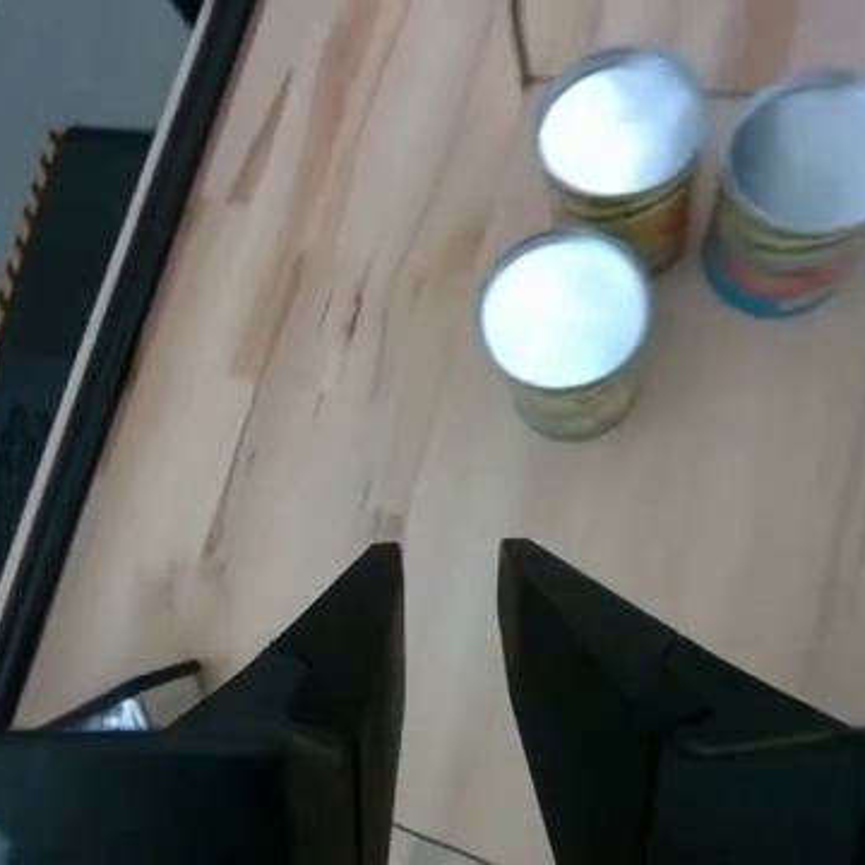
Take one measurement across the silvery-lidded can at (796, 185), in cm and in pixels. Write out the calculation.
Real size ~ 6.2 cm
Opposite edges: (734, 137), (863, 237)
Size in pixels = sqrt((863 - 734)**2 + (237 - 137)**2) = 163 px
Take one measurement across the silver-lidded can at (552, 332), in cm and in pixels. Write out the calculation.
Real size ~ 6.4 cm
Opposite edges: (481, 332), (647, 332)
Size in pixels = 647 - 481 = 166 px
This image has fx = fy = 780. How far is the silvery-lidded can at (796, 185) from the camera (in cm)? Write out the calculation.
Depth = focal length * real size / size in pixels = 780 * 6.2 / 163 = 29.7 cm
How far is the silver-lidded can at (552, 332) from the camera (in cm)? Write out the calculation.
Depth = focal length * real size / size in pixels = 780 * 6.4 / 166 = 30.1 cm
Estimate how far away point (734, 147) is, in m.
0.303
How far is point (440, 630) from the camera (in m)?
0.394
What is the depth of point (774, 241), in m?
0.301
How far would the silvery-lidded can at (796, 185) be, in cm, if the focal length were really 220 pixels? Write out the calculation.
Depth = focal length * real size / size in pixels = 220 * 6.2 / 163 = 8.4 cm
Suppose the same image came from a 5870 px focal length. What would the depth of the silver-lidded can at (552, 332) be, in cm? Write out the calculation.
Depth = focal length * real size / size in pixels = 5870 * 6.4 / 166 = 226.3 cm
